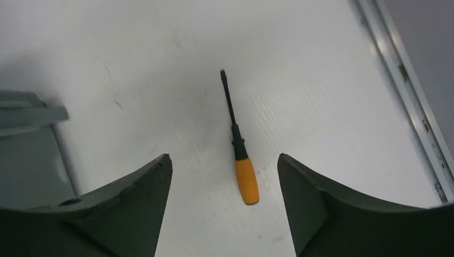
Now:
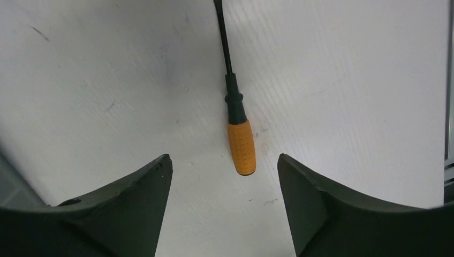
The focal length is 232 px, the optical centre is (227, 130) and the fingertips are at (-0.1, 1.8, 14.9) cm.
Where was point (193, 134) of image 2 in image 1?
[209, 172]
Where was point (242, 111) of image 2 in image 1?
[244, 150]
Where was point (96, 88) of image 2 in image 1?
[144, 138]
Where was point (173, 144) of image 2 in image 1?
[195, 180]
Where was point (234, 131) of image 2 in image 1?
[238, 165]
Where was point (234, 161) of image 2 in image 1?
[241, 193]
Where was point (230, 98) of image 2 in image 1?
[235, 142]
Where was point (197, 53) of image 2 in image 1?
[212, 113]
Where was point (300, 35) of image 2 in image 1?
[283, 99]
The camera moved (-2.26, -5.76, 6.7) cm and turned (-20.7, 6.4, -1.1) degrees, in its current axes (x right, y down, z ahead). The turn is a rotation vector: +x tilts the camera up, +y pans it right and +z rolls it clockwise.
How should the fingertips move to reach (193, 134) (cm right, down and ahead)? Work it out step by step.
In image 1: (209, 172)
Lens distortion: small
Corrected for the turn = (209, 172) rotated by (20.7, -6.4, 1.1) degrees = (182, 87)
Parallax in y = 87 - 134 = -47 px
Pixels from centre = 87 - 130 = -43 px
Depth = (focal length * move down - pixels from centre * move ahead) / parallax = (232 * (-5.76) - (-43) * 6.7) / (-47) = (-1336.32 - (-288.1)) / (-47) = -1048.22 / (-47) = 22.3 cm
Right of the camera = (x - centre x) * depth / focal length = (193 - 227) * 22.3 / 232 = -3.3 cm
Down from the camera = (y - centre y) * depth / focal length = (134 - 130) * 22.3 / 232 = 0.4 cm
Offset = (right, down, depth) - fingertips = (-3.3, 0.4, 22.3) - (-0.1, 1.8, 14.9) = (-3.2, -1.4, 7.4) cm
Is that point where the fingertips would close? no
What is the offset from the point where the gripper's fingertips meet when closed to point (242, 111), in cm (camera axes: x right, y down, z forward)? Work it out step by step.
In image 1: (244, 150)
Lens distortion: small
Corrected for the turn = (244, 150) rotated by (20.7, -6.4, 1.1) degrees = (218, 65)
Parallax in y = 65 - 111 = -46 px
Pixels from centre = 65 - 130 = -65 px
Depth = (focal length * move down - pixels from centre * move ahead) / parallax = (232 * (-5.76) - (-65) * 6.7) / (-46) = (-1336.32 - (-435.5)) / (-46) = -900.82 / (-46) = 19.6 cm
Right of the camera = (x - centre x) * depth / focal length = (242 - 227) * 19.6 / 232 = 1.3 cm
Down from the camera = (y - centre y) * depth / focal length = (111 - 130) * 19.6 / 232 = -1.6 cm
Offset = (right, down, depth) - fingertips = (1.3, -1.6, 19.6) - (-0.1, 1.8, 14.9) = (1.4, -3.4, 4.7) cm
Is that point where the fingertips would close? no
